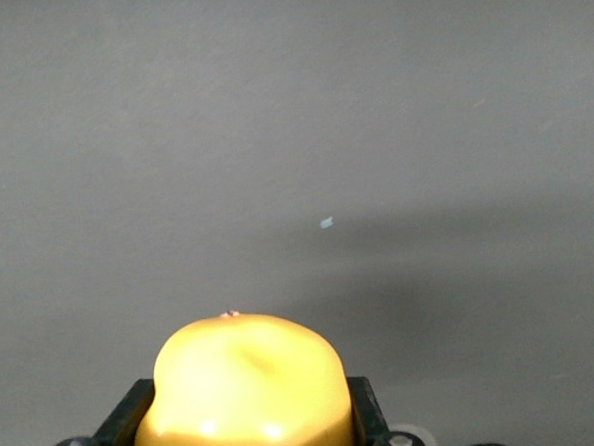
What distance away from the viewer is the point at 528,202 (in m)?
0.363

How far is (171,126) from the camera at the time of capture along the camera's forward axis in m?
0.351

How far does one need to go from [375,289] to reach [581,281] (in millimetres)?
164

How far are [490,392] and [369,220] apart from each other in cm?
18.1

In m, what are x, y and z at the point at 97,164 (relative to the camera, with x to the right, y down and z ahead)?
(-0.154, -0.045, 0.354)

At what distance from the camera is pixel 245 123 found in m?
0.352

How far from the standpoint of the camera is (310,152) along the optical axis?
0.355 m

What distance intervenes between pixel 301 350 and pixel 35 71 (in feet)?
1.057

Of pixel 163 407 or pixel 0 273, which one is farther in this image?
pixel 0 273

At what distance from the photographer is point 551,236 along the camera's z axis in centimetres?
36.7

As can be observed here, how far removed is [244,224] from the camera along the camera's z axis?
36.3cm

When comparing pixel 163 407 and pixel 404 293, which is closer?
pixel 163 407

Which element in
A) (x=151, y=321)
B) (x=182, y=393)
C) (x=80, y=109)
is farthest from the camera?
(x=151, y=321)

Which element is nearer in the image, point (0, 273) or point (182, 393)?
point (182, 393)

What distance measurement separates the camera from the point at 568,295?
375 millimetres

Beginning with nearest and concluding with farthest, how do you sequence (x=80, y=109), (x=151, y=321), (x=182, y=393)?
1. (x=182, y=393)
2. (x=80, y=109)
3. (x=151, y=321)

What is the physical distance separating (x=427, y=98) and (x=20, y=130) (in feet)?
1.015

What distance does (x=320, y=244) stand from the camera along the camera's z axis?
36.6 centimetres

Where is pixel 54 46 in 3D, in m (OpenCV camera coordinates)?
(-0.180, -0.131, 0.341)

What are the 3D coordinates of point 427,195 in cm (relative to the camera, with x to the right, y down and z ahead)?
(10.0, -2.1, 36.1)

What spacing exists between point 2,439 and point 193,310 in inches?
8.32

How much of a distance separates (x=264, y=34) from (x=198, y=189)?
4.90 inches

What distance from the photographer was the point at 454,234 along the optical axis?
36.6 cm
